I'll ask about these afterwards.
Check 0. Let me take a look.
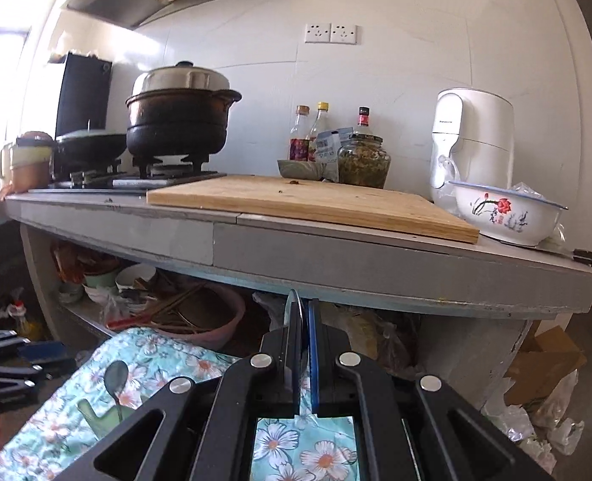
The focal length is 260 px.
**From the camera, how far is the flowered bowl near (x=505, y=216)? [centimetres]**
25.8

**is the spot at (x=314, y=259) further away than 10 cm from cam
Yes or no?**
Yes.

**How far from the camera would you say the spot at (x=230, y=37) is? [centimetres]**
72.8

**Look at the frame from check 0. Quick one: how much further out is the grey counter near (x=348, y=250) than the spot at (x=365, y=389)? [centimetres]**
20.8

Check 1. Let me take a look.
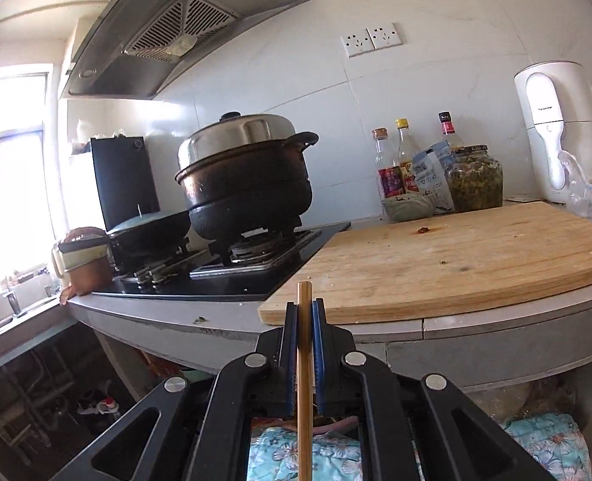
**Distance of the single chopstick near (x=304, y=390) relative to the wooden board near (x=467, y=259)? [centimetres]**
21.8

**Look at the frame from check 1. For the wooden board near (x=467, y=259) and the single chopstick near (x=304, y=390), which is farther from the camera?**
wooden board

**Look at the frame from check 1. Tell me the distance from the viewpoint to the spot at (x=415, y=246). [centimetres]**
31.4

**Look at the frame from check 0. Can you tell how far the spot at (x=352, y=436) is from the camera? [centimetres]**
28.1

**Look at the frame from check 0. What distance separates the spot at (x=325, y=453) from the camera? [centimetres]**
25.4

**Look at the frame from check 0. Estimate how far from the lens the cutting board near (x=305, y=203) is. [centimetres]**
28.9

